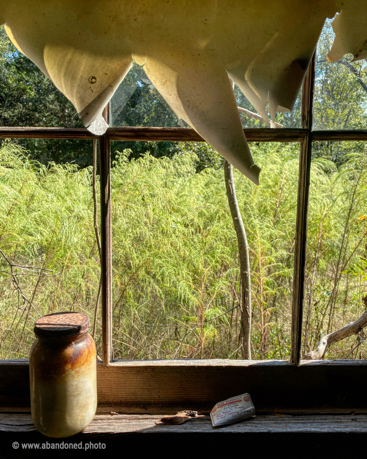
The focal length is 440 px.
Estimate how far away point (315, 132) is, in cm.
65.6
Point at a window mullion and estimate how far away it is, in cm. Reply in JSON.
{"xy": [302, 214], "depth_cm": 66.8}
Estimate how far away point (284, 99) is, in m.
0.501
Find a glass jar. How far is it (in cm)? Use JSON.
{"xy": [62, 374], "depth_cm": 60.6}
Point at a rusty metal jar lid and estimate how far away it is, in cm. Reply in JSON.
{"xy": [61, 324], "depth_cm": 61.9}
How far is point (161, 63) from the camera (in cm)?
48.8
